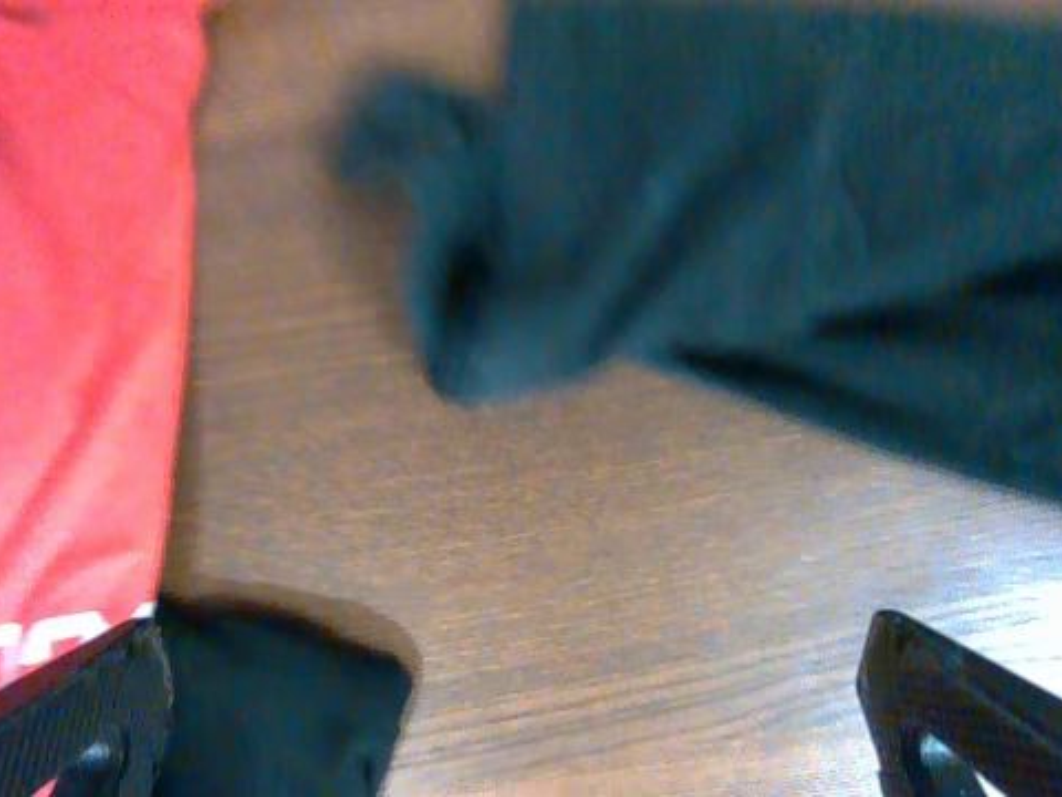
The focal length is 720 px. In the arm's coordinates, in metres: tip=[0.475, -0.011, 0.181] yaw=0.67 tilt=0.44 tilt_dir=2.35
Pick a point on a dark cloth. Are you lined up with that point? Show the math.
Dark cloth: pixel (855, 211)
Where the gripper would land: (541, 474)
Offset right in the picture ≈ 0.122 m
Offset up in the picture ≈ 0.105 m
Picture right, in the arm's axes = (cos(yaw), sin(yaw)) = (cos(0.67), sin(0.67)) = (0.784, 0.621)
Picture up, in the arm's axes = (-sin(yaw), cos(yaw)) = (-0.621, 0.784)
Move = offset right × picture right + offset up × picture up = 0.122 × (0.784, 0.621) + 0.105 × (-0.621, 0.784) = (0.030, 0.158) m
New position = tip + move = (0.475, -0.011) + (0.030, 0.158) = (0.505, 0.147) m
Length of the move = √(0.030² + 0.158²) = 0.161 m
Lined up (within 0.02 m)? 0.161 ≥ 0.02, so no
